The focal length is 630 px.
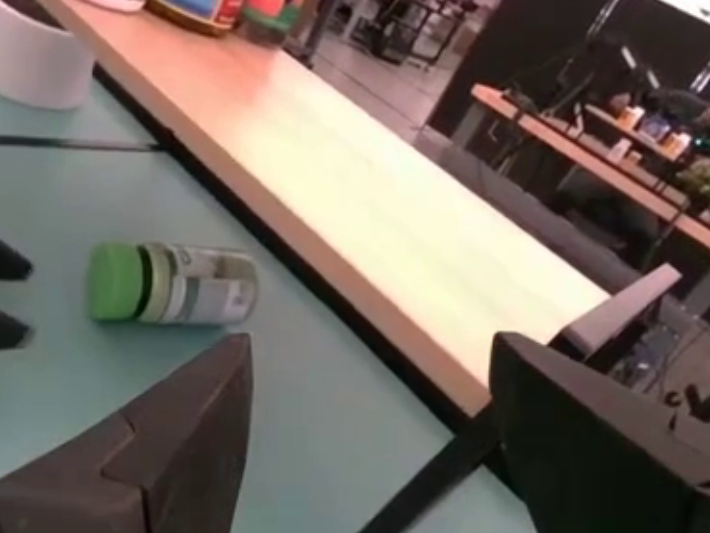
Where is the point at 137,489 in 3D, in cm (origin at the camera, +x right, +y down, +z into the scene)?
(-2.0, 2.0, 5.6)

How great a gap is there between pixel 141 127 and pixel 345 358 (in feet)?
1.028

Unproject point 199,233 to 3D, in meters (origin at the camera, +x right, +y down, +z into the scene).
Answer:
(-0.127, -0.027, 0.495)

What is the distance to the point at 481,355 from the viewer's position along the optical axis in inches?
9.38

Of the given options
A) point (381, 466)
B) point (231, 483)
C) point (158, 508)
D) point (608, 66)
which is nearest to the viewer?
point (158, 508)

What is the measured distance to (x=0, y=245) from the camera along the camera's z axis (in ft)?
1.078

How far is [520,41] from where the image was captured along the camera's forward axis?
3643mm

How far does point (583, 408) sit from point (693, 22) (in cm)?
372.6

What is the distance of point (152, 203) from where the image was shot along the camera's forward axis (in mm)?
494

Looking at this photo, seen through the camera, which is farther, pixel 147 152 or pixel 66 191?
pixel 147 152

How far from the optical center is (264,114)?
0.337 metres

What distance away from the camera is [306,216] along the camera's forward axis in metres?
0.256

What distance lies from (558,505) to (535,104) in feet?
10.708

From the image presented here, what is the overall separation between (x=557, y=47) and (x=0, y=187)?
11.872ft

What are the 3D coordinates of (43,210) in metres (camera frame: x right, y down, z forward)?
(-0.215, -0.039, 0.410)

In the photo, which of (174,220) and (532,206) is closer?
(174,220)

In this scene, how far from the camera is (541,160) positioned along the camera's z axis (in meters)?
3.241

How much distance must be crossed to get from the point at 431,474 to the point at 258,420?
16.5 cm

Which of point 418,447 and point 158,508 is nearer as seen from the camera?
point 158,508

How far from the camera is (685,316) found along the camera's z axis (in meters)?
2.684

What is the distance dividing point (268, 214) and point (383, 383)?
0.237 metres

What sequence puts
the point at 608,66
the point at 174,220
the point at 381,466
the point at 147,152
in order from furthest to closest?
the point at 608,66 > the point at 147,152 > the point at 174,220 > the point at 381,466

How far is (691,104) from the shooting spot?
8.454 feet
